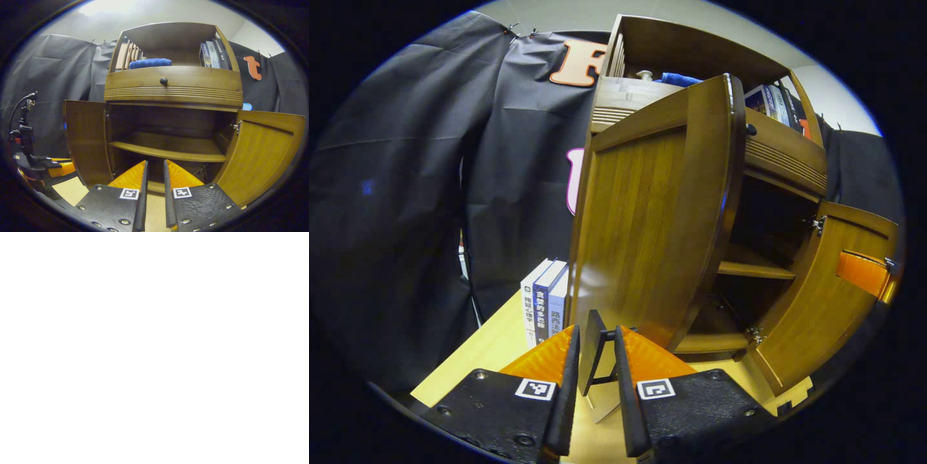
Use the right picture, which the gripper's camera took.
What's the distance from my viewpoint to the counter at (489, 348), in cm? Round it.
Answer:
39 cm
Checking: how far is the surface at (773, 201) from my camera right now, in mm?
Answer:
498 mm
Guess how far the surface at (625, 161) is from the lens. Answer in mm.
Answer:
217 mm
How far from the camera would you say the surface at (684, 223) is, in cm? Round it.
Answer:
12 cm
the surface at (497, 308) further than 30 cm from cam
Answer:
yes
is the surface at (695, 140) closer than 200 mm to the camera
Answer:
yes
